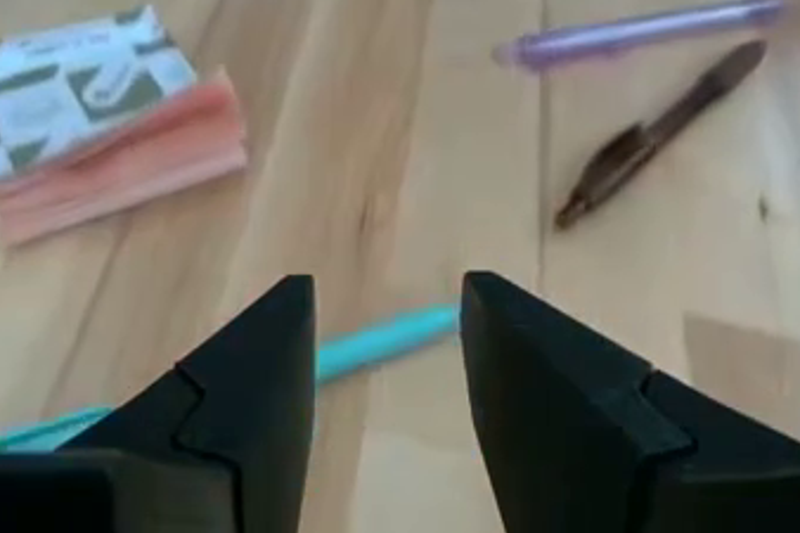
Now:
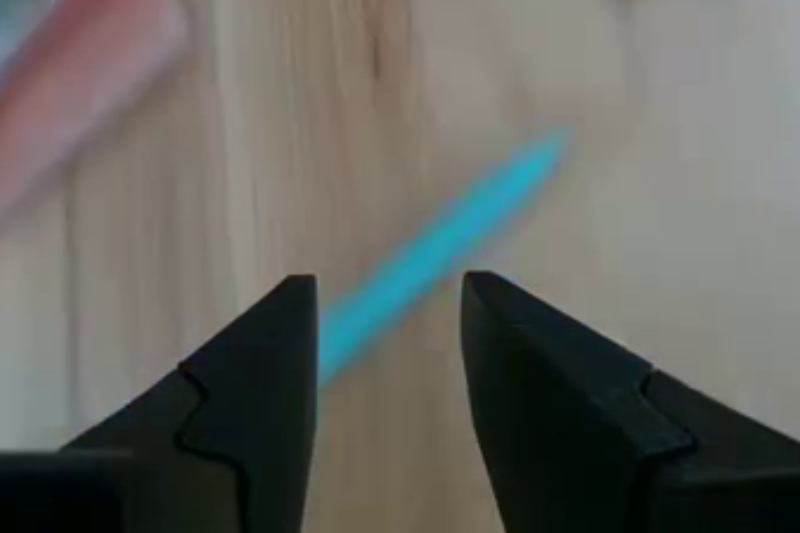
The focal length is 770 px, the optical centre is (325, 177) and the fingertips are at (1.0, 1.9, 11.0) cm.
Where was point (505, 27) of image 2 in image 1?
[458, 231]
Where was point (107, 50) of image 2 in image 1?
[188, 148]
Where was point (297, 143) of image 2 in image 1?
[290, 251]
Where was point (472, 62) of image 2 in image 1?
[427, 243]
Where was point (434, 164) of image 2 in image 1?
[378, 294]
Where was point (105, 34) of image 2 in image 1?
[191, 138]
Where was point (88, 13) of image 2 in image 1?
[188, 121]
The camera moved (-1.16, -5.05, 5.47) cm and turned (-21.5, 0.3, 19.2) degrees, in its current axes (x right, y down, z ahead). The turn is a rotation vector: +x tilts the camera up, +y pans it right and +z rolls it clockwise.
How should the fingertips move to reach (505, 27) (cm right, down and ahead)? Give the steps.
Same point in image 1: (458, 231)
Lens distortion: small
Without the rotation = (458, 231) rotated by (21.5, -0.3, -19.2) degrees = (422, -110)
Shift in y = -110 - 27 = -137 px
Pixels from centre = -110 - 177 = -287 px
Depth = (focal length * move down - pixels from centre * move ahead) / shift = (770 * (-5.05) - (-287) * 5.47) / (-137) = (-3888.5 - (-1569.89)) / (-137) = -2318.61 / (-137) = 16.9 cm
Right of the camera = (x - centre x) * depth / focal length = (505 - 325) * 16.9 / 770 = 4.0 cm
Down from the camera = (y - centre y) * depth / focal length = (27 - 177) * 16.9 / 770 = -3.3 cm
Offset = (right, down, depth) - fingertips = (4.0, -3.3, 16.9) - (1.0, 1.9, 11.0) = (3.0, -5.2, 5.9) cm
Would closing now pinch that exact spot? no
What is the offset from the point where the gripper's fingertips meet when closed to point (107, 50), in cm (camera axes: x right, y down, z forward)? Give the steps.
Same point in image 1: (188, 148)
Lens distortion: small
Without the rotation = (188, 148) rotated by (21.5, -0.3, -19.2) degrees = (120, -101)
Shift in y = -101 - 50 = -151 px
Pixels from centre = -101 - 177 = -278 px
Depth = (focal length * move down - pixels from centre * move ahead) / shift = (770 * (-5.05) - (-278) * 5.47) / (-151) = (-3888.5 - (-1520.66)) / (-151) = -2367.84 / (-151) = 15.7 cm
Right of the camera = (x - centre x) * depth / focal length = (107 - 325) * 15.7 / 770 = -4.4 cm
Down from the camera = (y - centre y) * depth / focal length = (50 - 177) * 15.7 / 770 = -2.6 cm
Offset = (right, down, depth) - fingertips = (-4.4, -2.6, 15.7) - (1.0, 1.9, 11.0) = (-5.4, -4.5, 4.7) cm
Would closing now pinch that exact spot? no
